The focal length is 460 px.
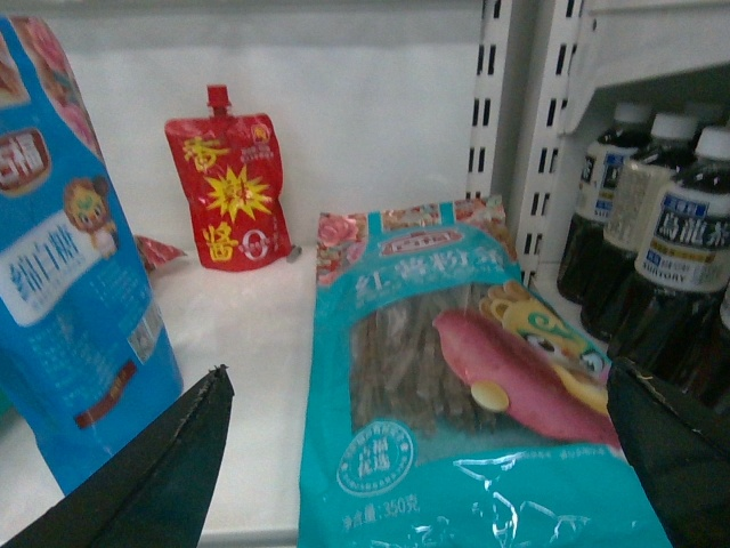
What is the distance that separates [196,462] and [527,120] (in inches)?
19.70

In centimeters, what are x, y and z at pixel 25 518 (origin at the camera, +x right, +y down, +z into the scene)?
(-18.6, 12.4, 24.3)

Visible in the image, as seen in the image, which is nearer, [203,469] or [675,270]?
[203,469]

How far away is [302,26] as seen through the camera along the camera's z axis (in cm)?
42.2

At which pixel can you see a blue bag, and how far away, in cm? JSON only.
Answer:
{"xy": [69, 297], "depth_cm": 23.0}

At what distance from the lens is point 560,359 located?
0.280 meters

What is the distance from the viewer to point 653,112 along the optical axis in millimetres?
420

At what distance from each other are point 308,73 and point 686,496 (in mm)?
452

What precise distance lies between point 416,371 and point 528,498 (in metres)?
0.096

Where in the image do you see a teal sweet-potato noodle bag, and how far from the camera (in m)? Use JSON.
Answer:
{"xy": [456, 400], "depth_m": 0.253}

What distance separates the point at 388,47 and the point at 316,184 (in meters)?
0.152

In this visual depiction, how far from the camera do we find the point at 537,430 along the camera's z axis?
233 mm

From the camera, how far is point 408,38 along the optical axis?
1.420 feet

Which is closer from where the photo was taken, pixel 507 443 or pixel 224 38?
pixel 507 443

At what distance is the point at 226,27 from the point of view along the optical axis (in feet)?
1.375

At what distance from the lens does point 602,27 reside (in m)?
0.390

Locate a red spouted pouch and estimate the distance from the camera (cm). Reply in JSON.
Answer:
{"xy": [234, 194], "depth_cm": 44.4}

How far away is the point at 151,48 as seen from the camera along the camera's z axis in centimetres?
42.4

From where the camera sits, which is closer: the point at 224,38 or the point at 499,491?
the point at 499,491

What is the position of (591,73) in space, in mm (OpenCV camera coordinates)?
(197, -193, 414)
